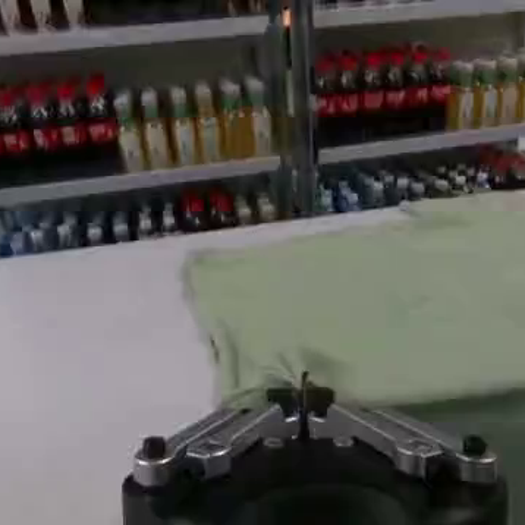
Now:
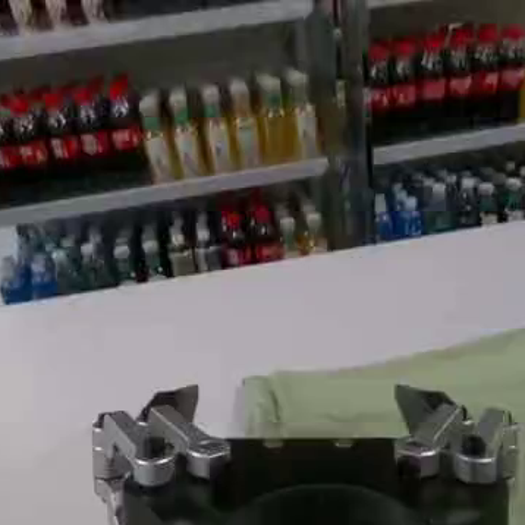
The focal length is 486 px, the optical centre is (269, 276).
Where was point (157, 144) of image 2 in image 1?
[130, 138]
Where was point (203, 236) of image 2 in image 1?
[169, 222]
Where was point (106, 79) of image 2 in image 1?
[84, 78]
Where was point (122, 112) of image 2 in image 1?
[98, 108]
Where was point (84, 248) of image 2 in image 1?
[60, 229]
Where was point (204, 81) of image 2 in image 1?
[173, 84]
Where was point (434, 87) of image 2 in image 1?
[373, 98]
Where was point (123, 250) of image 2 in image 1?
[96, 231]
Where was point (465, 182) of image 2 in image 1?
[400, 182]
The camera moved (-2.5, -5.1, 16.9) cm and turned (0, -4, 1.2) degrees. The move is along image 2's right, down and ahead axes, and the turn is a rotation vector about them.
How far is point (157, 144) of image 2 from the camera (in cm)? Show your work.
Same point in image 1: (130, 138)
Lens distortion: small
Corrected for the turn = (130, 138) rotated by (0, 4, -1.2) degrees = (163, 143)
Shift in x = 163 - 157 = 6 px, too small to triangulate
Depth ≈ 116.2 cm
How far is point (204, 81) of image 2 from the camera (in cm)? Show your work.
Same point in image 1: (173, 84)
Lens distortion: small
Corrected for the turn = (173, 84) rotated by (0, 4, -1.2) degrees = (204, 88)
Shift in y = 88 - 81 = 7 px, too small to triangulate
Depth ≈ 137.0 cm
